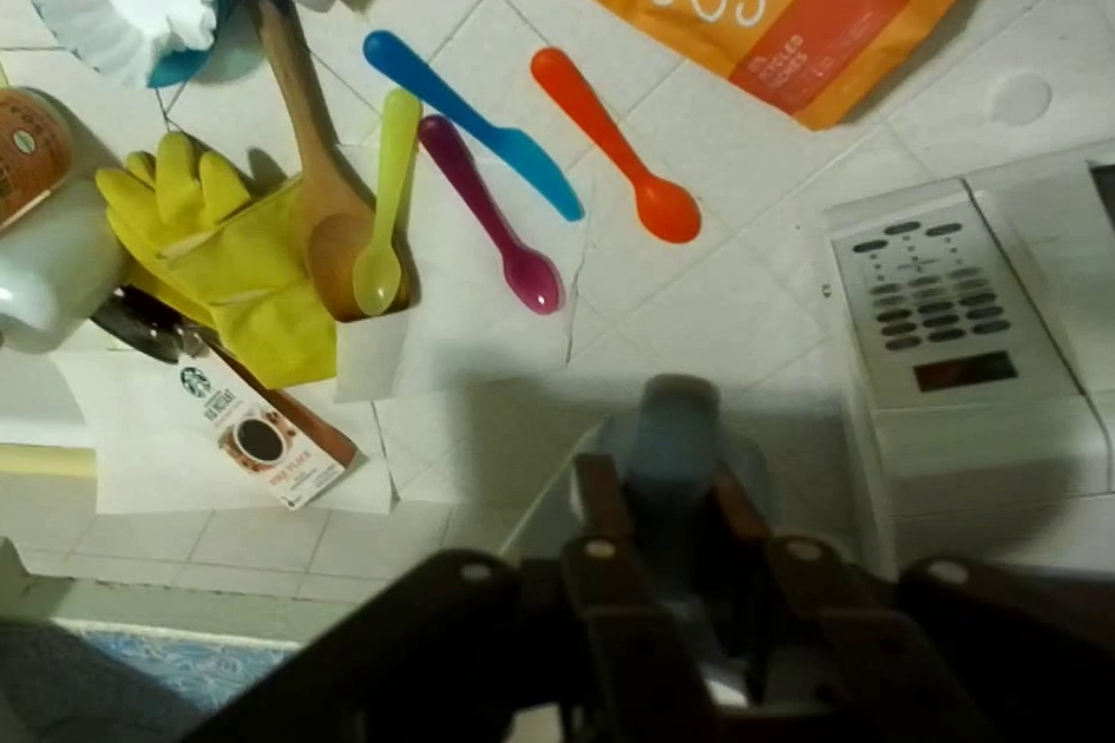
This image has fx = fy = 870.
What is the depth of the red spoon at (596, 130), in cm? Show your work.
Real size: about 15.5 cm
Edge pixels: (533, 59), (692, 239)
Size in pixels = sqrt((692 - 533)^2 + (239 - 59)^2) = 240 px
Distance = focal length * real size / size in pixels = 870 * 15.5 / 240 = 56.2 cm
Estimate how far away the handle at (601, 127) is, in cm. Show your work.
Real size: about 10.1 cm
Edge pixels: (538, 52), (642, 177)
Size in pixels = sqrt((642 - 538)^2 + (177 - 52)^2) = 163 px
Distance = focal length * real size / size in pixels = 870 * 10.1 / 163 = 53.9 cm
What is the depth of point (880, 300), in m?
0.45
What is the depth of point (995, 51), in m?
0.48
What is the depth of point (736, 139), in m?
0.54
